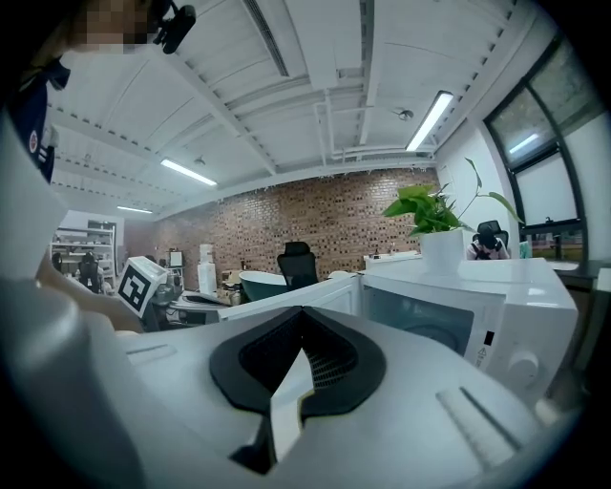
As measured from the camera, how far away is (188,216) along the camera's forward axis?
3559 millimetres

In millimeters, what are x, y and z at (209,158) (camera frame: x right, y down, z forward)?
(-1856, -1607, 2278)

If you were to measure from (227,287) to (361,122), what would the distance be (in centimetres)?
372.1

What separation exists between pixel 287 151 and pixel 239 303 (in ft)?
9.829

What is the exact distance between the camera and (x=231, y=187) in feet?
10.488

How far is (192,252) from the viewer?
3.414 metres

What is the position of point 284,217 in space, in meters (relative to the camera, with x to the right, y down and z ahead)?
(-0.408, -0.475, 2.872)

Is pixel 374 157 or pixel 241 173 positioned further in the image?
pixel 241 173

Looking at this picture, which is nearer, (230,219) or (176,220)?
(230,219)

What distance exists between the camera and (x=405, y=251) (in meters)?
2.317

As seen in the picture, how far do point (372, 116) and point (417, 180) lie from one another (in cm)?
152.7

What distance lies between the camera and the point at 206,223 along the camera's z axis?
131.52 inches

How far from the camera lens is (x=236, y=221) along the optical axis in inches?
123.39

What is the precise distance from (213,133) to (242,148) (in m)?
0.599

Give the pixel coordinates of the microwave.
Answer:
[477, 307]

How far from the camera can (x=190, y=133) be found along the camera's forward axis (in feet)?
5.093

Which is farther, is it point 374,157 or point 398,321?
point 374,157

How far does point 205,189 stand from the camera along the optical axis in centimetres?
339.9
